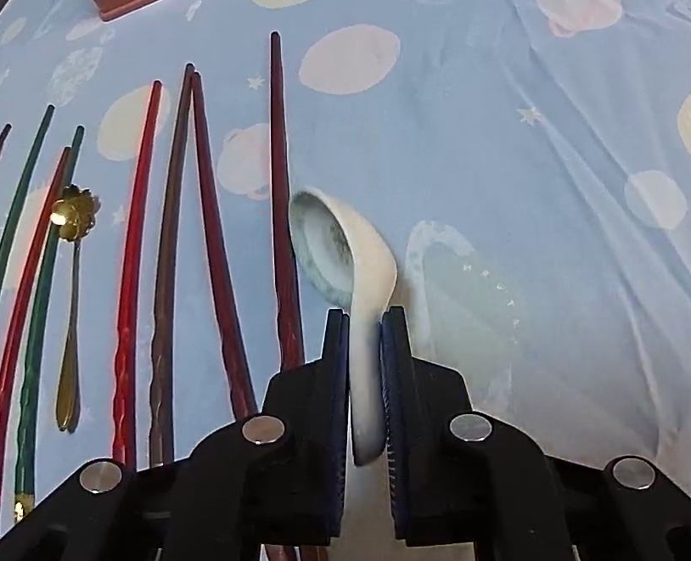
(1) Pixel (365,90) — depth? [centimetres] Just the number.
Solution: 21.4
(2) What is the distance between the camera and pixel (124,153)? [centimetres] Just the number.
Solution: 24.7
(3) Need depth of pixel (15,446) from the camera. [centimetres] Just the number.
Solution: 19.9
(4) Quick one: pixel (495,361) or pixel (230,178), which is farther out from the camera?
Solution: pixel (230,178)
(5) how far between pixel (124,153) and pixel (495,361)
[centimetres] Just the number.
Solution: 20.3
